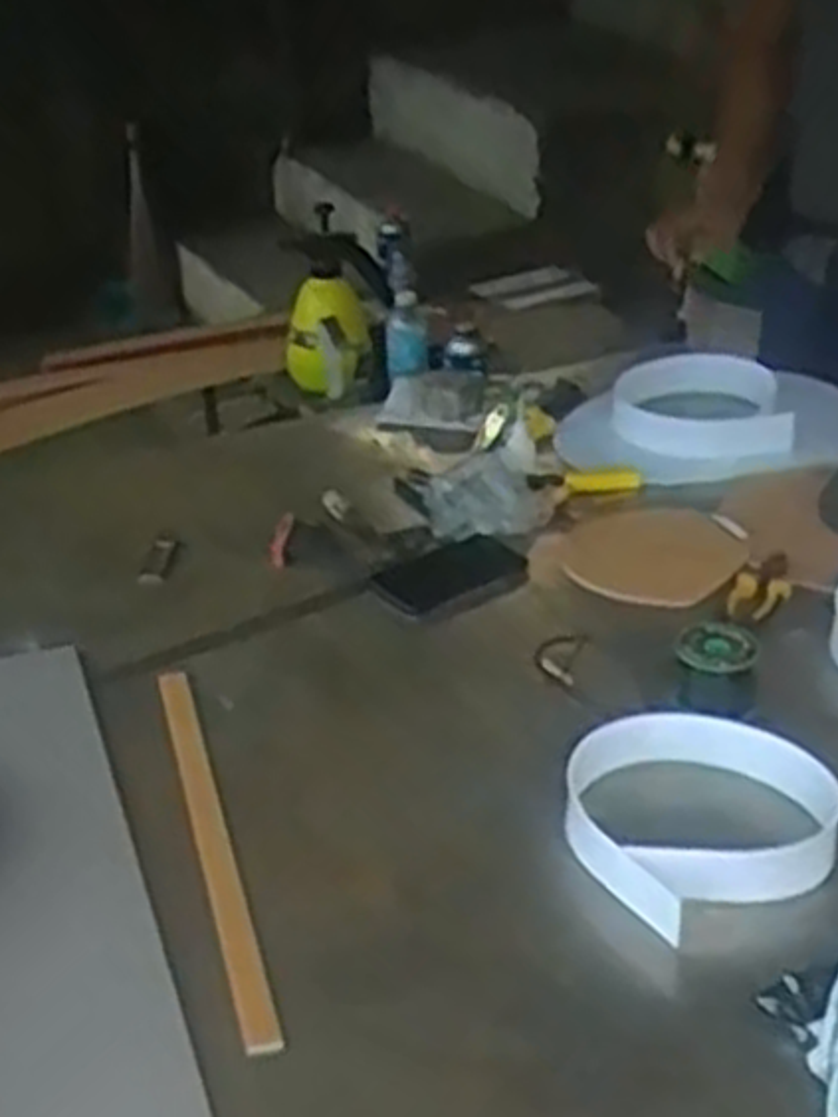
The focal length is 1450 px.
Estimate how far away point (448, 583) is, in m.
1.529
